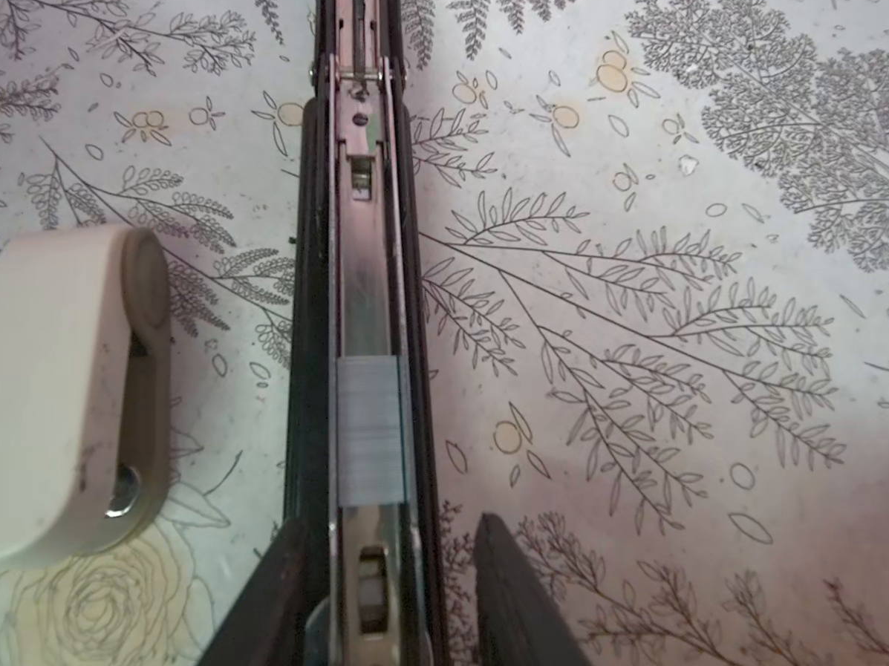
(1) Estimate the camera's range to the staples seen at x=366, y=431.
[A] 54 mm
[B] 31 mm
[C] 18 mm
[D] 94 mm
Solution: D
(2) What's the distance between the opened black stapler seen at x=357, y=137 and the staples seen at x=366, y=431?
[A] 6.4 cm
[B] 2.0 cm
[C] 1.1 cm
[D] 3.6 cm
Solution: A
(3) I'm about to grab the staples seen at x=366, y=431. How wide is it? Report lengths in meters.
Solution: 0.012 m
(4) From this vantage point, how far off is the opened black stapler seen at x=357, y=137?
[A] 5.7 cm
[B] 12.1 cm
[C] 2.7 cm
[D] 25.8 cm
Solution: B
